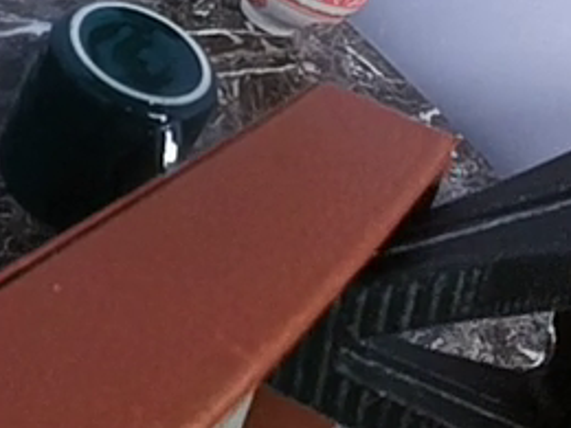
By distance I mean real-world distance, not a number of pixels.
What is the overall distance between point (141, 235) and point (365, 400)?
0.145 feet

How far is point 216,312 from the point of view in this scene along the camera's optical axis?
0.283ft

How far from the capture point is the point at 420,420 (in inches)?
4.48

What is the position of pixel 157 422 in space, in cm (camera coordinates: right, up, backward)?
(-1.2, -2.0, -7.1)

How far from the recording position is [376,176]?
0.120m

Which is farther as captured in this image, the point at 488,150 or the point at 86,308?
the point at 488,150

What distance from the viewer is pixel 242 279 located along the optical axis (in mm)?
92

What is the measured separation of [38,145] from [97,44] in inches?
2.12

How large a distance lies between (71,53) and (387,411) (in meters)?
0.239

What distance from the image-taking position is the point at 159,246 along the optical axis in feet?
0.305

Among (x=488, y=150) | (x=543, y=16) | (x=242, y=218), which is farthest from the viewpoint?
(x=488, y=150)

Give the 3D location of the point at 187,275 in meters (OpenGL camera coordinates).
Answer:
(-0.012, -0.007, -0.090)

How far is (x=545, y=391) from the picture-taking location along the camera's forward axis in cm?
13.0

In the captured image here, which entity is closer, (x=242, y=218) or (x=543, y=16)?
(x=242, y=218)

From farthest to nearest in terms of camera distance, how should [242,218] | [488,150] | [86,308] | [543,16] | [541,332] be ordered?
[488,150]
[543,16]
[541,332]
[242,218]
[86,308]

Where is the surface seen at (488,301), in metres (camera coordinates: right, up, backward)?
(0.029, -0.013, -0.104)

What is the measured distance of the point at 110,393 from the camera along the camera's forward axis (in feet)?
0.237

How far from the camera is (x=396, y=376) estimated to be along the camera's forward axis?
0.381ft

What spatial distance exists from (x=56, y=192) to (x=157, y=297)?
0.878 feet

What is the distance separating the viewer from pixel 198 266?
0.301ft

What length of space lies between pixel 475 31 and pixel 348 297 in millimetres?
612

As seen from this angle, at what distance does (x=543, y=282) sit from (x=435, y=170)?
3.2 cm
